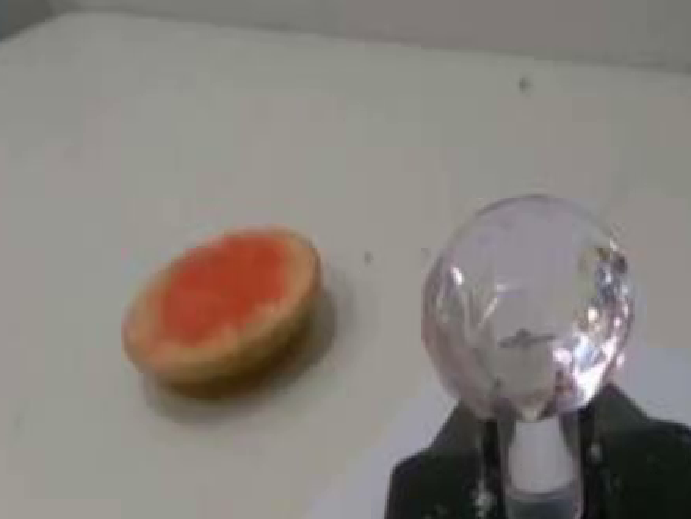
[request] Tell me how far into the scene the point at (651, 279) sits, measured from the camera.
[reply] 24.6 centimetres
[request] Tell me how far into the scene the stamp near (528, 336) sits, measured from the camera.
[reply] 10.4 centimetres
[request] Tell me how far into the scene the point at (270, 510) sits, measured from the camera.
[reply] 21.6 centimetres
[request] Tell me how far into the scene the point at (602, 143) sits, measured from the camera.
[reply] 31.7 centimetres
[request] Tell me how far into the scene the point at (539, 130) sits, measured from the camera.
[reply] 34.2 centimetres
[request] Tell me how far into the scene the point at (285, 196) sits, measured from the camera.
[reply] 35.2 centimetres
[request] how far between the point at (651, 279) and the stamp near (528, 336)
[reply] 16.3 centimetres
